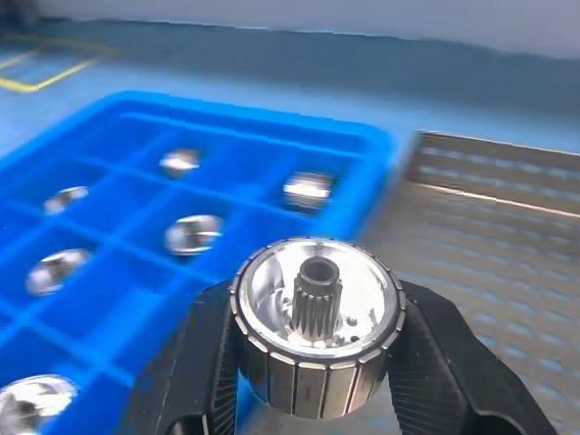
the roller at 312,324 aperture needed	3.1 cm
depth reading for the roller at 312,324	7.7 cm
